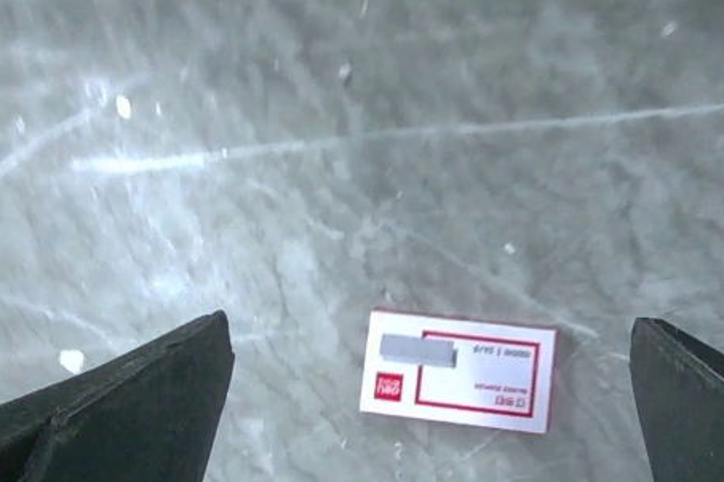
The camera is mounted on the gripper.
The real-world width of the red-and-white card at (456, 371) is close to 3.7cm.
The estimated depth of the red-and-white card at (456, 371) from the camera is 25.2cm.
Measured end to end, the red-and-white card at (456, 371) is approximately 6.8cm.
